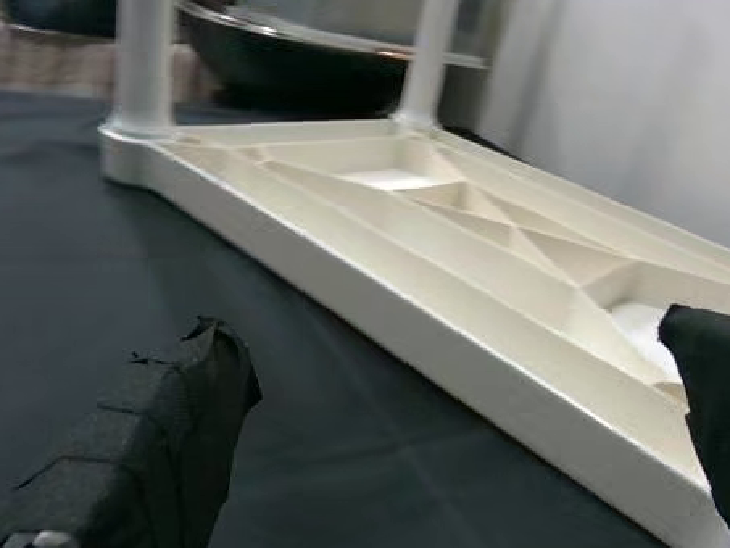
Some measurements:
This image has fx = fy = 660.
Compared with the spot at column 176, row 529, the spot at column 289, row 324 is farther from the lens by 25.4 centimeters.
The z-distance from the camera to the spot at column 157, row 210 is 43.1 centimeters.
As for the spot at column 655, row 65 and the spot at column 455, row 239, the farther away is the spot at column 655, row 65.
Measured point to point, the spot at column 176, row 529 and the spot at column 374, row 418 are 20.1 centimeters apart.
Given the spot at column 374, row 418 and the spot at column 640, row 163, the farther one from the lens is the spot at column 640, row 163.
